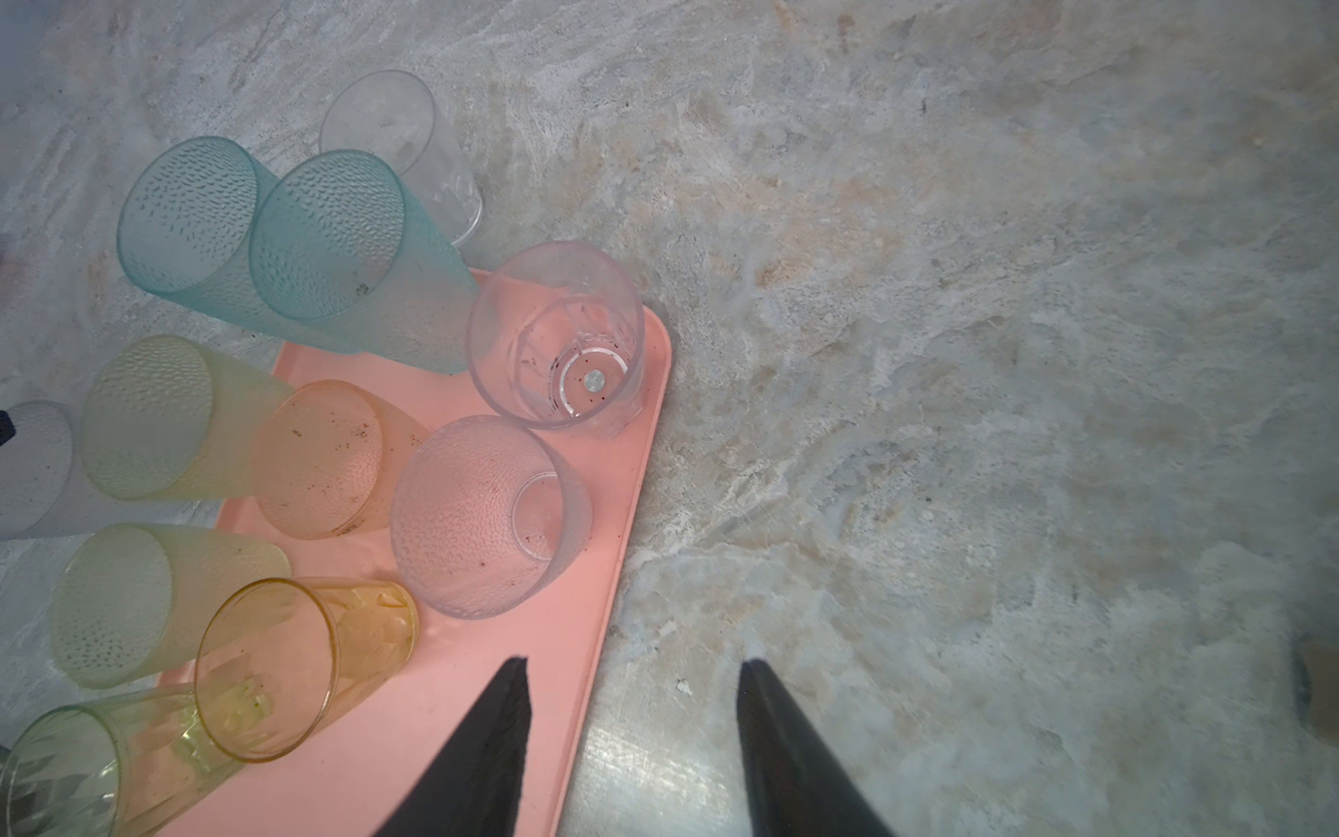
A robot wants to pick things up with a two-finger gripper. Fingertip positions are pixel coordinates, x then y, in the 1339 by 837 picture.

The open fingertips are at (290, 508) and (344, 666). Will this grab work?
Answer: No

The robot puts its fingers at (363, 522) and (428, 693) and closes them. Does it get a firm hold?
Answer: No

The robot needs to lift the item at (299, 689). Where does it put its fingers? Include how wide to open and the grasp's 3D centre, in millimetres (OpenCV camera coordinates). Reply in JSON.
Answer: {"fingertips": [[310, 558], [332, 746]], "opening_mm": 90, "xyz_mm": [-165, 115, 249]}

